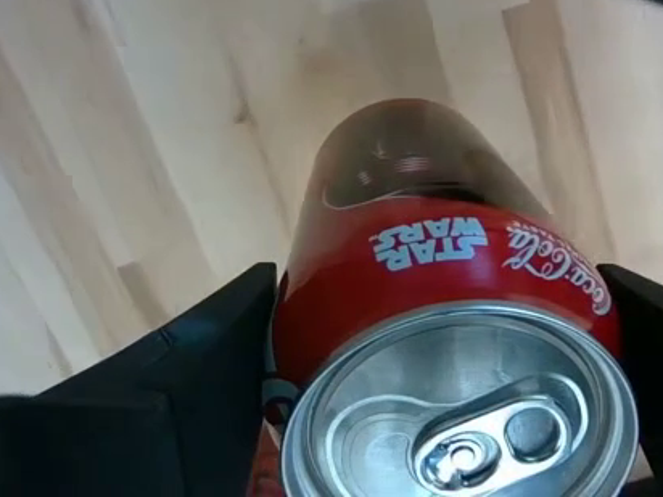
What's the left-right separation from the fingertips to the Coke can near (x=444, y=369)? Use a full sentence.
The arm's lateral step to align the jaws with the Coke can near (x=444, y=369) is 0.5cm left.
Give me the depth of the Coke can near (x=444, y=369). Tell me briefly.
The Coke can near (x=444, y=369) sits 7.5cm from the camera.
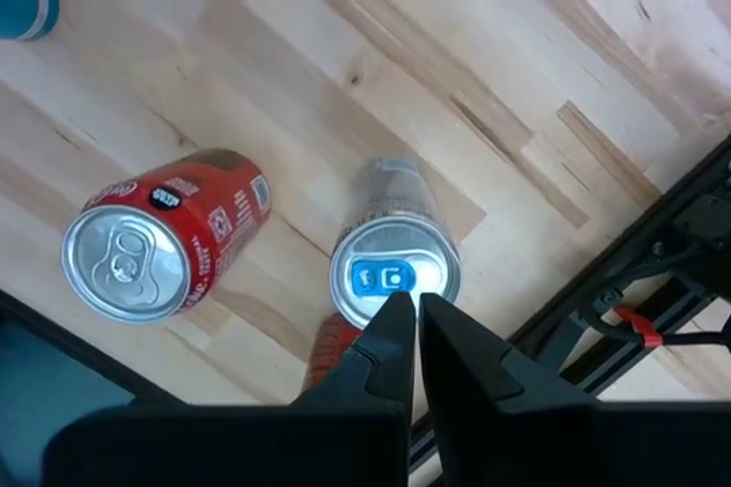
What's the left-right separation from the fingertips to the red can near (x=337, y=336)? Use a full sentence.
The arm's lateral step to align the jaws with the red can near (x=337, y=336) is 3.9cm left.
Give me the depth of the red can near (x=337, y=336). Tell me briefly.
The red can near (x=337, y=336) sits 29.0cm from the camera.
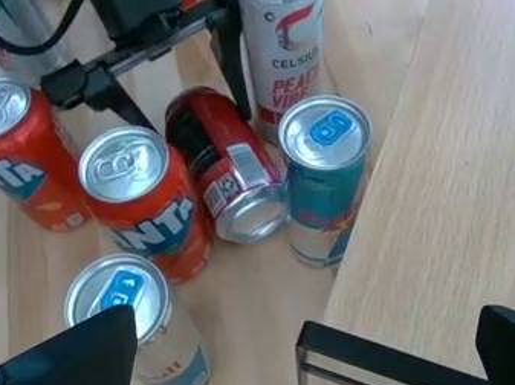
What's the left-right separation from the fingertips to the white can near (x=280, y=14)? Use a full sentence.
The arm's lateral step to align the jaws with the white can near (x=280, y=14) is 0.6cm left.
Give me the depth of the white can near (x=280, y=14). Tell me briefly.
The white can near (x=280, y=14) sits 31.4cm from the camera.
